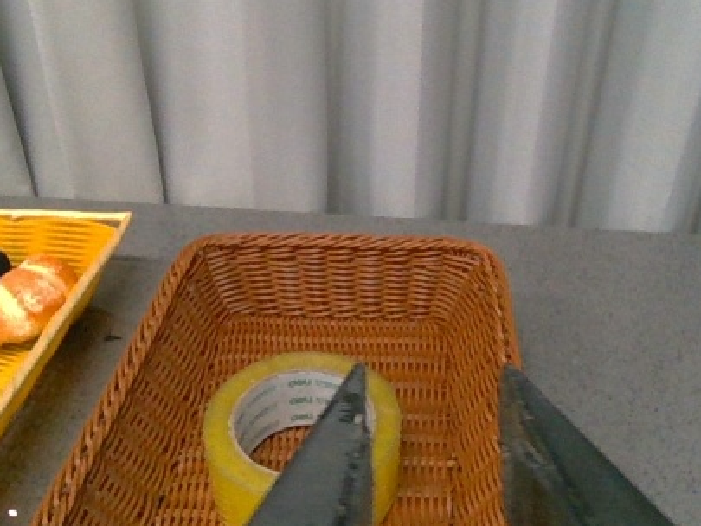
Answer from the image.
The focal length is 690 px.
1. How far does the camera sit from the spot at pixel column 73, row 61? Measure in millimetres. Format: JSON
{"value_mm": 626}
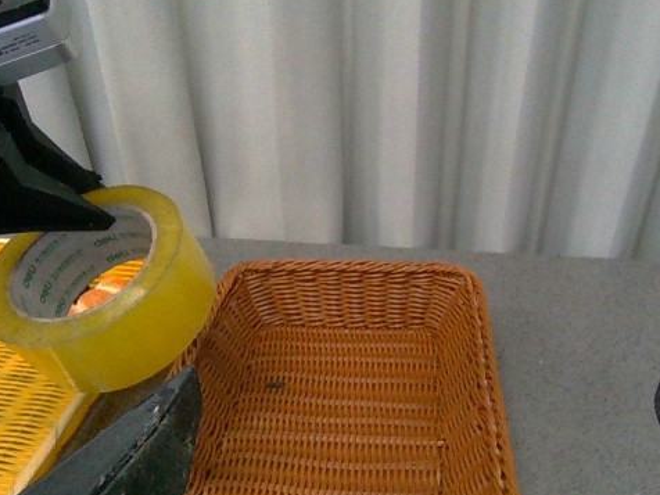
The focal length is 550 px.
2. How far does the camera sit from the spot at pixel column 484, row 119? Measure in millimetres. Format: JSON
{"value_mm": 633}
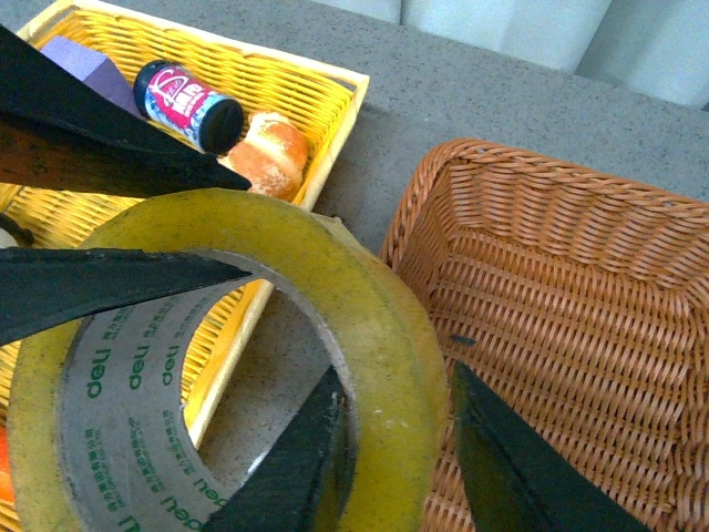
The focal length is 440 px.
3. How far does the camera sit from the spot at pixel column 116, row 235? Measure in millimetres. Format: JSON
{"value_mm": 98}
